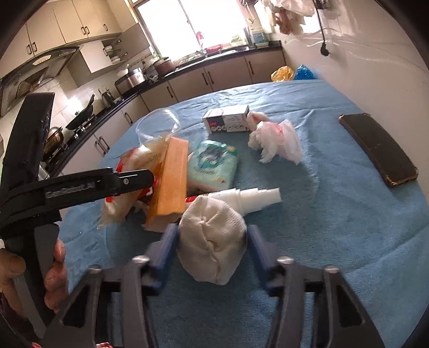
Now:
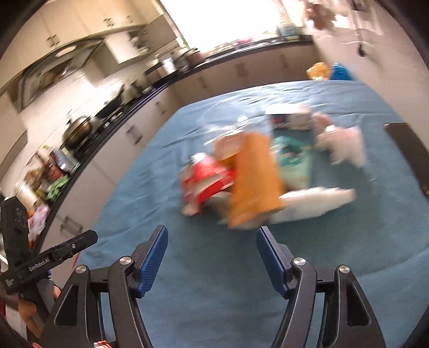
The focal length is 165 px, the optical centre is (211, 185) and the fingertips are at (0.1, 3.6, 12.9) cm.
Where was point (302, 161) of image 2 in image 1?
[222, 163]
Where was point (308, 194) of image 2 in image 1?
[220, 196]
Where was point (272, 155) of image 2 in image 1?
[193, 159]
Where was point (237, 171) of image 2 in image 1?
[157, 177]
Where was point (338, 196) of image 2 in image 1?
[260, 196]
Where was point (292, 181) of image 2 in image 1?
[209, 182]
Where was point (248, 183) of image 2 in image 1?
[158, 188]
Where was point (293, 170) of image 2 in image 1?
[212, 172]
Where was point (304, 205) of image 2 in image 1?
[213, 207]
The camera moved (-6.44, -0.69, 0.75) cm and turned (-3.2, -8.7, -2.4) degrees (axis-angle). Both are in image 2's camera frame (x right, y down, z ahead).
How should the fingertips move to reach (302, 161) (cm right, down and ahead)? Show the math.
Same point in image 1: (222, 163)
Lens distortion: too large to triangulate
Depth by eye ≈ 17.2 cm
Right of the camera ≈ 10.8 cm
Down from the camera ≈ -2.8 cm
Offset = (right, down, depth) - fingertips = (10.8, -2.8, 17.2) - (0.1, 3.6, 12.9) = (10.7, -6.4, 4.3) cm
Between the fingers? no
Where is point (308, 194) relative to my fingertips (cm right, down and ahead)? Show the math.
Same point in image 1: (220, 196)
Lens distortion: too large to triangulate
Depth by eye ≈ 14.1 cm
Right of the camera ≈ 9.5 cm
Down from the camera ≈ 0.9 cm
Offset = (right, down, depth) - fingertips = (9.5, 0.9, 14.1) - (0.1, 3.6, 12.9) = (9.4, -2.7, 1.2) cm
Between the fingers? no
